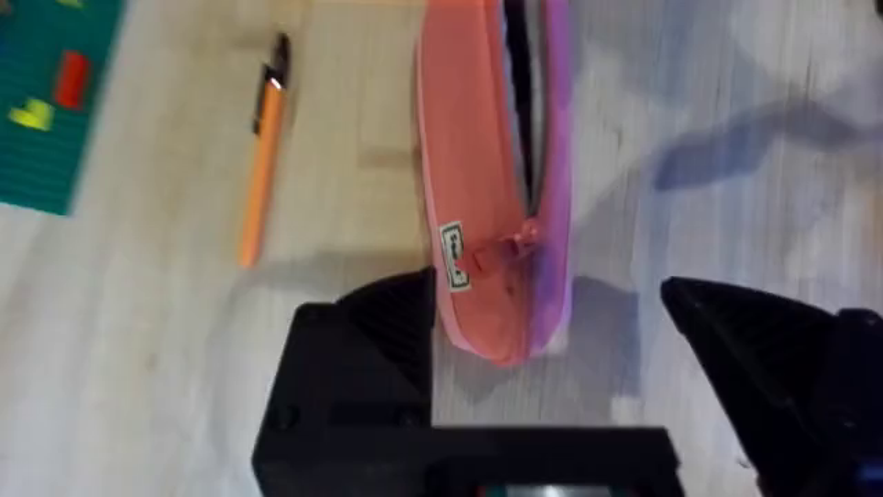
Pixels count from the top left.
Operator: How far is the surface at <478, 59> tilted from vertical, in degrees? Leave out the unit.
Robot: 33
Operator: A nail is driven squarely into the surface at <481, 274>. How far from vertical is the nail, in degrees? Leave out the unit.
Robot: 67
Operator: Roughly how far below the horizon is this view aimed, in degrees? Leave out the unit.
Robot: 84
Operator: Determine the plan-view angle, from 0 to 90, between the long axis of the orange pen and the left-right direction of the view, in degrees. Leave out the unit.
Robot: 82
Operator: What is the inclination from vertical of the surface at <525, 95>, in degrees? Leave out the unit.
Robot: 82
